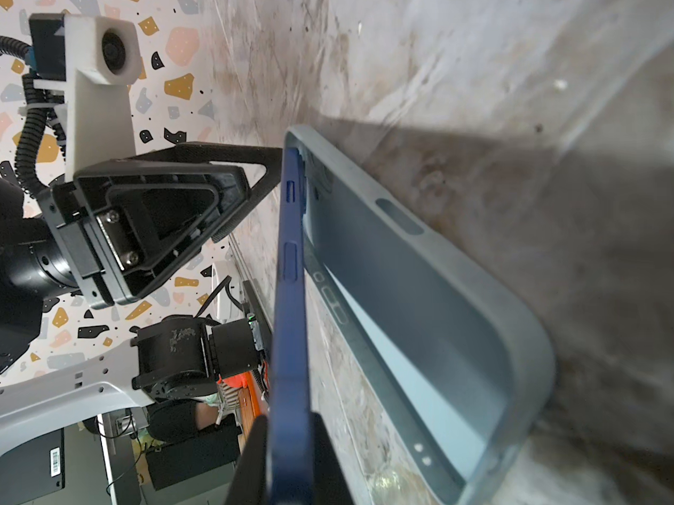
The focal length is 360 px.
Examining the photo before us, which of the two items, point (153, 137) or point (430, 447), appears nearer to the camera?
point (430, 447)

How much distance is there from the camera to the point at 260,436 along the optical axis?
0.274 ft

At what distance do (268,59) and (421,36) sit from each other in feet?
0.520

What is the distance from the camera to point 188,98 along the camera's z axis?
60.5 centimetres

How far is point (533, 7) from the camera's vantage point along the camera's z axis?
0.227 ft

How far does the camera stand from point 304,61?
0.565 ft

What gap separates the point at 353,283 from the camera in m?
0.145

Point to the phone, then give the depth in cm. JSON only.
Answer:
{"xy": [290, 326], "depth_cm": 8.0}

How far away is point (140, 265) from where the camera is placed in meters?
0.168

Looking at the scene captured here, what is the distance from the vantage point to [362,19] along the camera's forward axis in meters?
0.119

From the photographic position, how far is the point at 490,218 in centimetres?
9.0

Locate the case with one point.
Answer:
[421,326]

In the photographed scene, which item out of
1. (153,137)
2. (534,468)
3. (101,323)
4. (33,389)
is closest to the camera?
(534,468)

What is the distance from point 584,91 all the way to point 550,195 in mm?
18

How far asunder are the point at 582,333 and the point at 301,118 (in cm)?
15.8

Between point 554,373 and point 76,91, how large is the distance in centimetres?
21.5

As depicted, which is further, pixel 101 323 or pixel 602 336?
pixel 101 323

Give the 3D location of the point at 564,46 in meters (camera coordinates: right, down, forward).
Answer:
(0.039, -0.034, 0.066)

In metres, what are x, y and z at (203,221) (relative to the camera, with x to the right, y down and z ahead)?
(-0.065, -0.014, 0.166)
